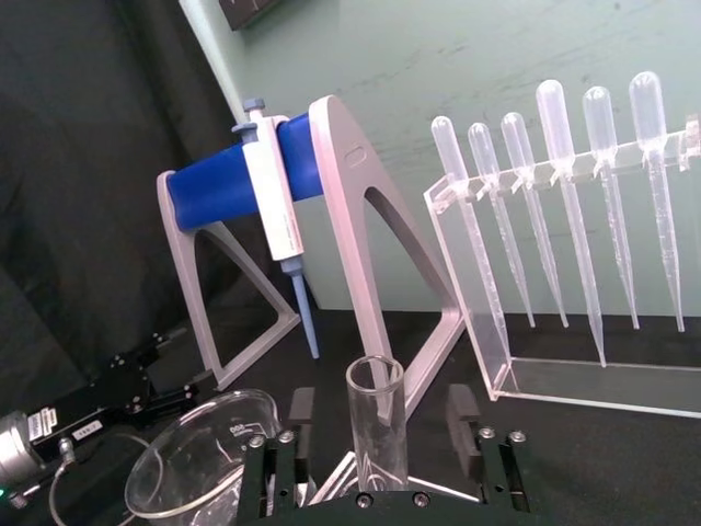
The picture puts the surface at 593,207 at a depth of 26.1 in.
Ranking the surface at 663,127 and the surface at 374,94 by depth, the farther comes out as the surface at 374,94.
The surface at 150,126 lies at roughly 32.9 in from the camera.
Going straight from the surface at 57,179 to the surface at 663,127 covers 33.0 in.
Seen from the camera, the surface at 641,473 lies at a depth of 10.6 in.
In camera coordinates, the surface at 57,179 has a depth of 28.8 in.
